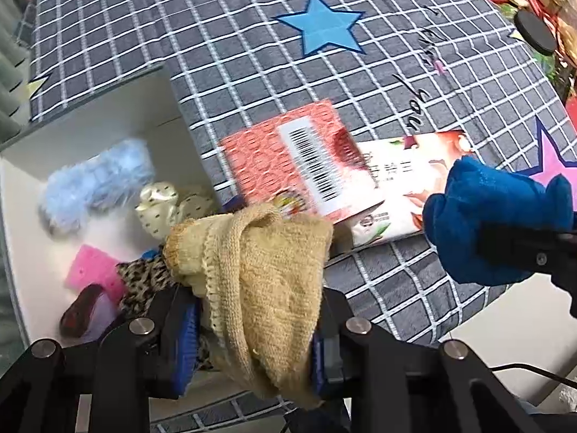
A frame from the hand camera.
### From the leopard-print cloth located at (143, 278) to the barcode located at (312, 160): what is the 3D move in camera-relative left/right, up/down and forward/back?
Right by 0.119 metres / up by 0.088 metres / back by 0.048 metres.

### which direction in depth does the small pink square located at (93, 265) travel to get to the floppy tan knitted cloth located at (255, 263): farther from the camera or closer to it?
Closer.

### To reach the small pink square located at (93, 265), which vertical direction in the picture must the barcode located at (312, 160) travel?
Down.

### Is the floppy tan knitted cloth located at (255, 263) to the right of the small pink square located at (93, 265) or to the left of it, in the image?
Right.

### in the photo, does the barcode located at (312, 160) have to go down or up to get to the floppy tan knitted cloth located at (255, 263)?
Down.

